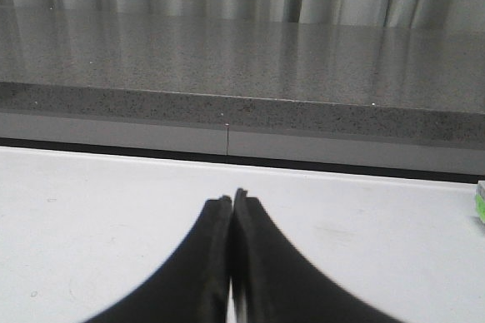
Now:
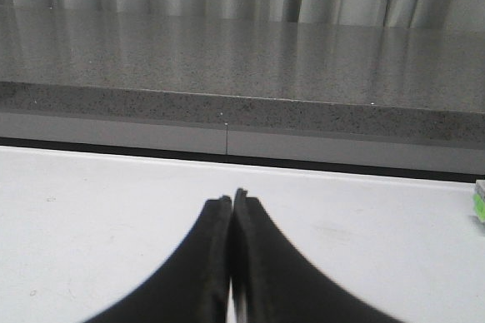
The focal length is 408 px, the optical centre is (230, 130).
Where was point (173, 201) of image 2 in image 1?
[174, 201]
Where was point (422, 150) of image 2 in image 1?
[423, 150]
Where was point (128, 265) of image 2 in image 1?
[129, 265]
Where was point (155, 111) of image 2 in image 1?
[155, 111]
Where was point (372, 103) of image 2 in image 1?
[374, 104]
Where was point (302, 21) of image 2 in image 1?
[302, 21]
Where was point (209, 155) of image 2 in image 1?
[210, 155]
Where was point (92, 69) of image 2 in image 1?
[93, 69]
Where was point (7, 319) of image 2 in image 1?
[7, 320]
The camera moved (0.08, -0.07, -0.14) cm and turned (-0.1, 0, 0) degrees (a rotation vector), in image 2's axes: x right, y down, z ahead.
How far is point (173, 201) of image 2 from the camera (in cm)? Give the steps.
Same point in image 1: (174, 201)
Lens distortion: small
Corrected for the turn = (174, 201) rotated by (0.1, 0, 0) degrees = (174, 200)
Disparity in x = 174 - 173 = 1 px, too small to triangulate
Depth ~ 46.4 cm
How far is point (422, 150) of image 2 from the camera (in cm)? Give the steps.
Same point in image 1: (423, 150)
Lens distortion: small
Corrected for the turn = (423, 150) rotated by (0.1, 0, 0) degrees = (423, 149)
Disparity in x = 423 - 422 = 1 px, too small to triangulate
Depth ~ 52.2 cm
